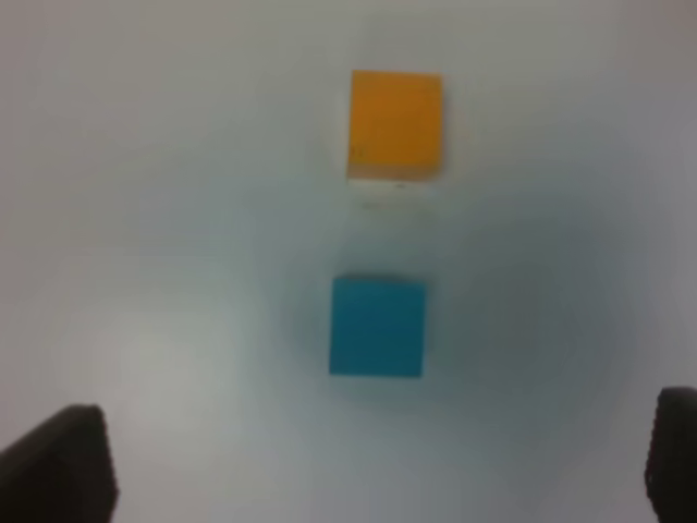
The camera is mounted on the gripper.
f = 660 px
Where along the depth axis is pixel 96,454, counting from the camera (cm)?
Approximately 11.4 cm
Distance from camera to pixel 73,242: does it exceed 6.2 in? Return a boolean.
True
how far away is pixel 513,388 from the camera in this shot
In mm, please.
Approximately 321 mm
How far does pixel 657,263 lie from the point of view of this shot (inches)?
Approximately 13.0 in
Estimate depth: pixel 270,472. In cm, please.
Approximately 31.0 cm
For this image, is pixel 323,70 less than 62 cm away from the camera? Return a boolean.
True
